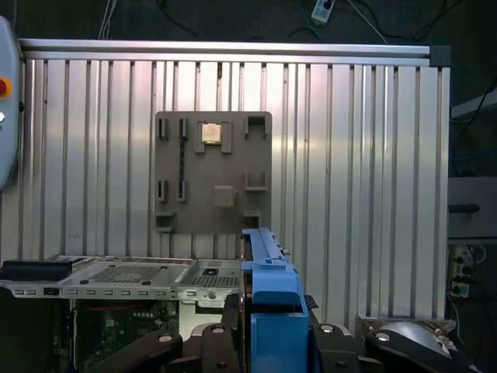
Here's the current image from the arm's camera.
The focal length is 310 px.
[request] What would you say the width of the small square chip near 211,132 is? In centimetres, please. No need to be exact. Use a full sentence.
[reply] Width-wise, the small square chip near 211,132 comes in at 3 cm.
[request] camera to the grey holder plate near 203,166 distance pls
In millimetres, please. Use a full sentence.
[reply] The range from the camera to the grey holder plate near 203,166 is 548 mm.
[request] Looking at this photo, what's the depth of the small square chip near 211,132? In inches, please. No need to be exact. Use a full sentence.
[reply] Seen from the camera, the small square chip near 211,132 lies at a depth of 21 in.
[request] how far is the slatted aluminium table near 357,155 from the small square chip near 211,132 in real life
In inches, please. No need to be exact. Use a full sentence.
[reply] From the small square chip near 211,132 to the slatted aluminium table near 357,155 it is 10 in.
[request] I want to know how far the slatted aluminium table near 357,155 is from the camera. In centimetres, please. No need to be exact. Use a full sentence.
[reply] The camera sees the slatted aluminium table near 357,155 at a depth of 55 cm.
